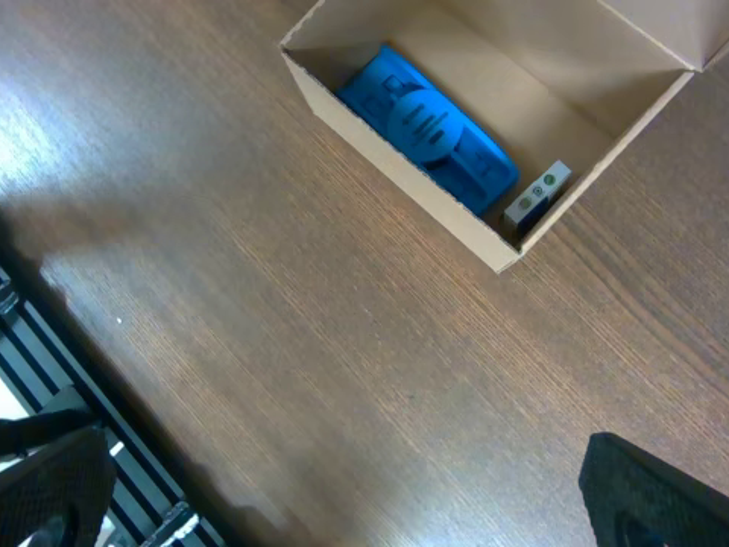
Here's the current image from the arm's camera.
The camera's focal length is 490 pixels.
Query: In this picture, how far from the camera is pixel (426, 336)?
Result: Its depth is about 367 millimeters.
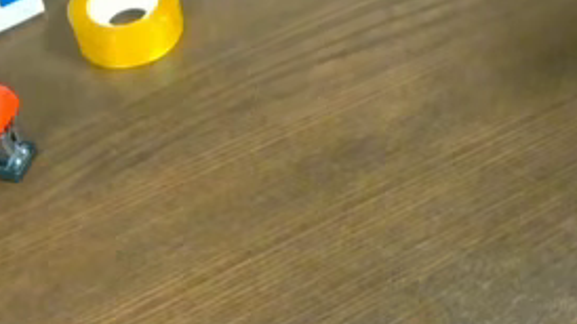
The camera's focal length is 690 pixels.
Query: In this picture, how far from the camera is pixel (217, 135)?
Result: Its depth is about 293 millimeters.
